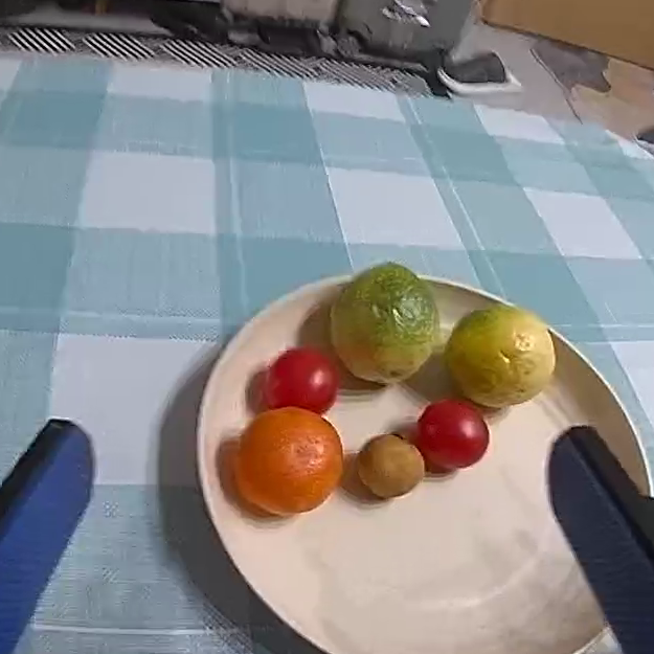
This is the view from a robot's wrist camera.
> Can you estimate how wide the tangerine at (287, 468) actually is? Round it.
Roughly 4 centimetres.
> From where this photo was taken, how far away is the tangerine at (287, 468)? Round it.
Roughly 22 centimetres.
